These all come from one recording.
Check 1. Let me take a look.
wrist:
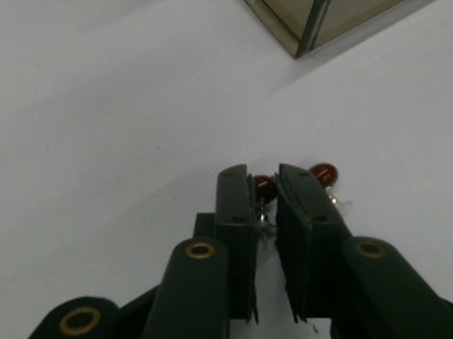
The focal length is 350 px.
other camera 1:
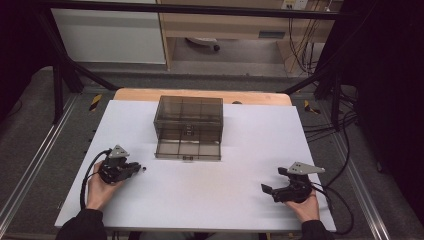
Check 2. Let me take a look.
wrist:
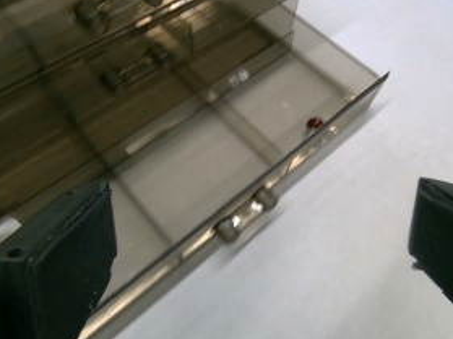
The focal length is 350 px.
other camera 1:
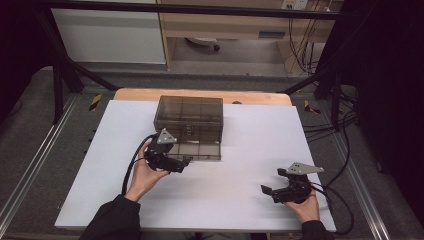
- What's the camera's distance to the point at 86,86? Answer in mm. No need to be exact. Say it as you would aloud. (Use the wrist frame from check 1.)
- one hundred thirty-four millimetres
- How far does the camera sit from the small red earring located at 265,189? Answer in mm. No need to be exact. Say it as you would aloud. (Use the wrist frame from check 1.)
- ninety-nine millimetres
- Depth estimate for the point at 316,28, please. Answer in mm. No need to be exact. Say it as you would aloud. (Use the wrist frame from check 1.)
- one hundred twenty-seven millimetres
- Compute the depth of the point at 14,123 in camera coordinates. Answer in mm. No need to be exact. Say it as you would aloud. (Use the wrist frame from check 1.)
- one hundred twenty-six millimetres
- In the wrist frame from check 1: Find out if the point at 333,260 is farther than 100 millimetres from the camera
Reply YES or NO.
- NO
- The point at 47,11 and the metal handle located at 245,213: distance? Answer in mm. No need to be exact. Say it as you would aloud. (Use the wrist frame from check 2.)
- one hundred sixteen millimetres
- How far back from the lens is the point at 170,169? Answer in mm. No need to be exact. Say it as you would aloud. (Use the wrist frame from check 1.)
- one hundred twenty-one millimetres
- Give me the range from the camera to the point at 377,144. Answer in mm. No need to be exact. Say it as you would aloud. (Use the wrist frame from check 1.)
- one hundred twenty-eight millimetres
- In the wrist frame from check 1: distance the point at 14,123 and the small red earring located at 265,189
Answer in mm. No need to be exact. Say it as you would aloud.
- ninety-four millimetres
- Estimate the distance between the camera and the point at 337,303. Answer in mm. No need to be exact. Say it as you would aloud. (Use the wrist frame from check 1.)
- seventy-three millimetres
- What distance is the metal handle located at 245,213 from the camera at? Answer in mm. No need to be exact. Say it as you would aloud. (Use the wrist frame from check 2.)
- one hundred seventy-two millimetres
